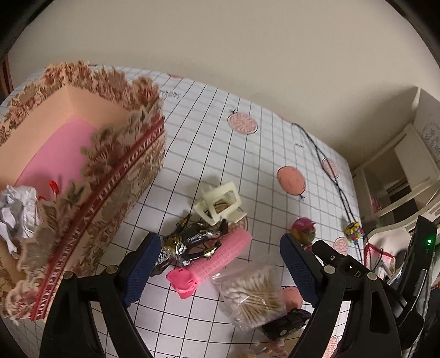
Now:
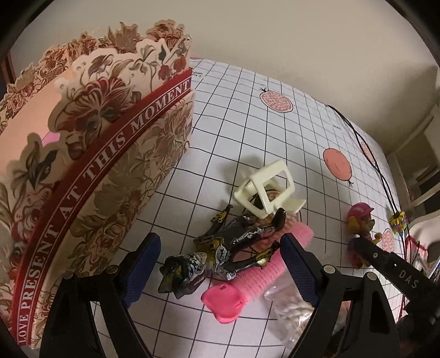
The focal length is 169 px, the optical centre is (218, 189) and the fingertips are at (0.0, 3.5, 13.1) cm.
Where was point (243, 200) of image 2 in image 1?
[199, 211]
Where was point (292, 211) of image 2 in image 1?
[233, 221]
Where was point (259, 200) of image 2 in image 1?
[209, 212]
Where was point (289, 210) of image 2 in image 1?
[231, 221]
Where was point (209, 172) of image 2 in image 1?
[176, 188]
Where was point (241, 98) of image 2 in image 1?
[210, 121]
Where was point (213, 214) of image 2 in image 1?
[178, 220]
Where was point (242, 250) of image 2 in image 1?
[196, 246]
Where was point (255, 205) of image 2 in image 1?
[208, 215]
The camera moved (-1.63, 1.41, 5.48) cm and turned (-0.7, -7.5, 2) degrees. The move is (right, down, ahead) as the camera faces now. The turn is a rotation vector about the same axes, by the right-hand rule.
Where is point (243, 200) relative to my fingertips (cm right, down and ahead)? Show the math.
In image 1: (199, 211)
Lens distortion: too large to triangulate
Depth ≈ 14.0 cm
Right of the camera = (x - centre x) · depth / focal length = (243 - 218) · 14.0 / 169 = 2.1 cm
Down from the camera = (y - centre y) · depth / focal length = (200 - 189) · 14.0 / 169 = 0.9 cm
Offset = (right, down, depth) - fingertips = (2.1, 0.9, 14.0) - (0.0, 3.5, 13.1) = (2.1, -2.6, 0.9) cm
If I closed now, would that point be between the fingertips? no
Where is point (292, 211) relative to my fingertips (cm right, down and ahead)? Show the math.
In image 1: (233, 221)
Lens distortion: too large to triangulate
Depth ≈ 13.7 cm
Right of the camera ≈ 6.5 cm
Down from the camera ≈ 1.9 cm
Offset = (right, down, depth) - fingertips = (6.5, 1.9, 13.7) - (0.0, 3.5, 13.1) = (6.5, -1.6, 0.6) cm
If I closed now, would that point be between the fingertips? no
